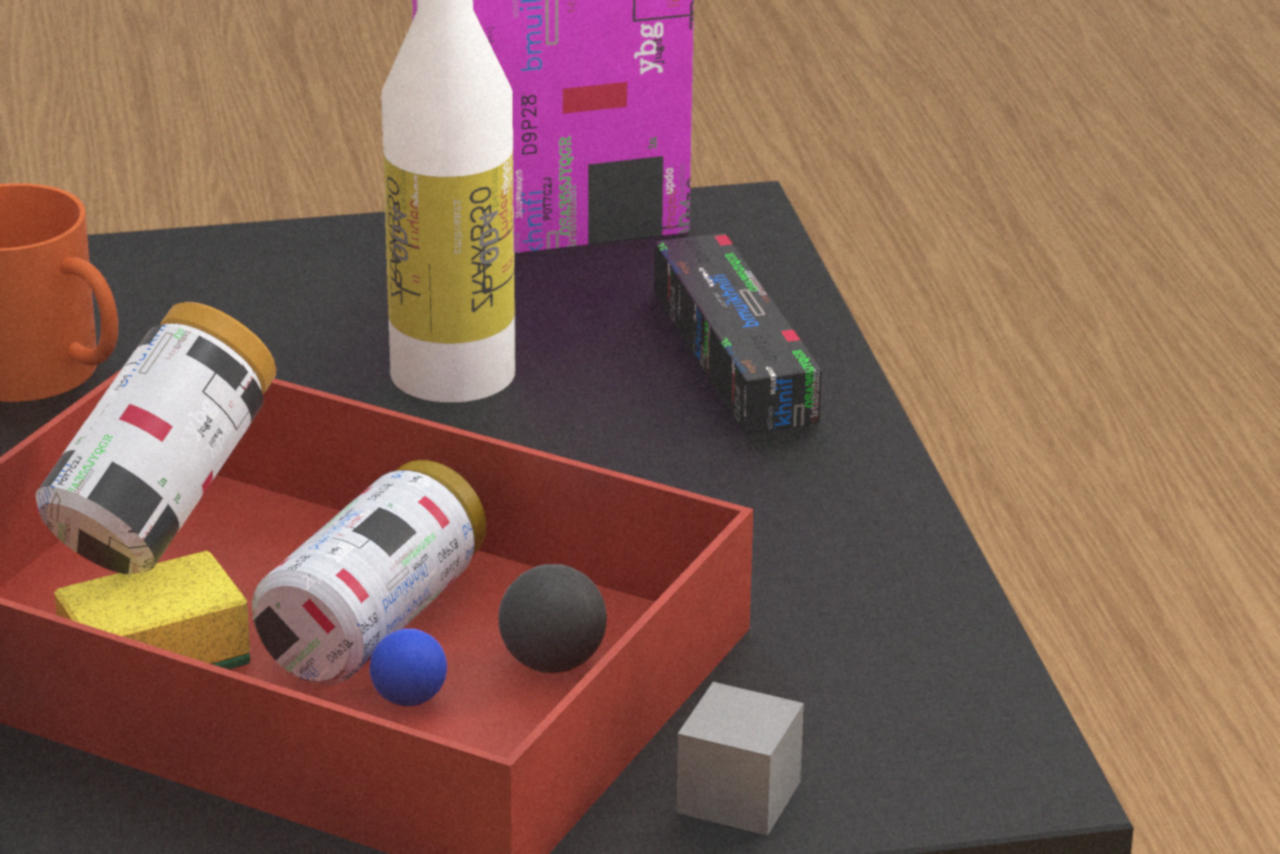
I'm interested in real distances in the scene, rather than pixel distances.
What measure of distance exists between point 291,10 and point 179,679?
308.2 cm

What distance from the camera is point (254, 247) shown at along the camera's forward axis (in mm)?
2126

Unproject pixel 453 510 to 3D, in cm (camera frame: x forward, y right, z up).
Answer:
(172.2, -9.9, -4.4)

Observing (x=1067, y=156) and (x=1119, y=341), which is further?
(x=1067, y=156)

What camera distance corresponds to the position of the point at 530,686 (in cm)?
168.3

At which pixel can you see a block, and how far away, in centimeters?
[739, 758], 156.3 centimeters

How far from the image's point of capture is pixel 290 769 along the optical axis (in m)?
1.570

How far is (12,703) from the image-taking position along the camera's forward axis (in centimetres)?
164.4

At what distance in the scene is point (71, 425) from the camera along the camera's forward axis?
1.785m

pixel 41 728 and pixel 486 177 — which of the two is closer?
pixel 41 728

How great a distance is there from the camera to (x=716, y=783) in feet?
5.171

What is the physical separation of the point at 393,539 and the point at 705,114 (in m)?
2.638

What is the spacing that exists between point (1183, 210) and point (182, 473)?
255.1cm

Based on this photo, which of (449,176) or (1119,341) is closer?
(449,176)

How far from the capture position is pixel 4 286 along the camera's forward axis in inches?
75.03

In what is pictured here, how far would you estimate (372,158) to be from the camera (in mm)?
4143

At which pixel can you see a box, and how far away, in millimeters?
(737, 333), 1950 millimeters

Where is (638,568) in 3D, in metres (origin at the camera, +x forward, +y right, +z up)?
(1.749, -0.001, -0.076)

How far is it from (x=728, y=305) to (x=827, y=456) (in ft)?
0.447
